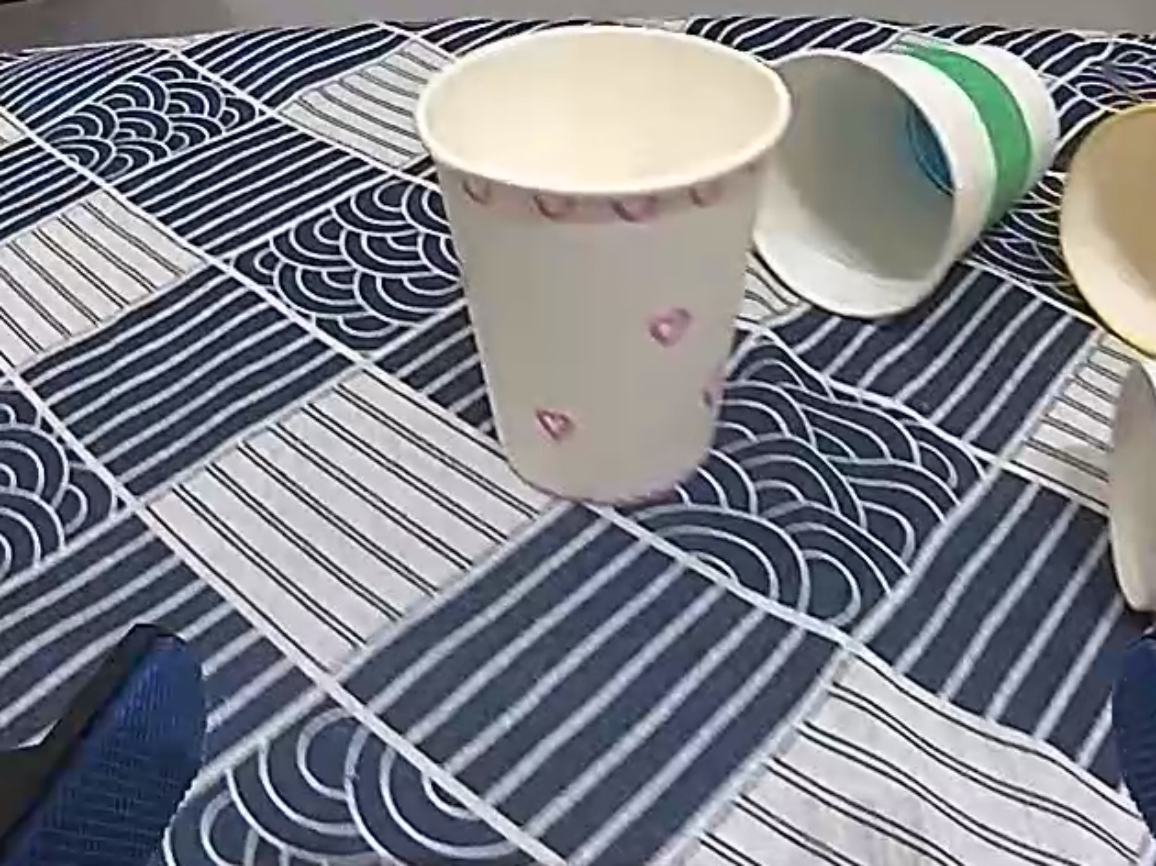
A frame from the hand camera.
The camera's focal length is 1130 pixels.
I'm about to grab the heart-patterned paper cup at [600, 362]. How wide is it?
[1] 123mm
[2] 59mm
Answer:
[2]
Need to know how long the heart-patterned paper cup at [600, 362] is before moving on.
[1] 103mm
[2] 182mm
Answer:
[1]
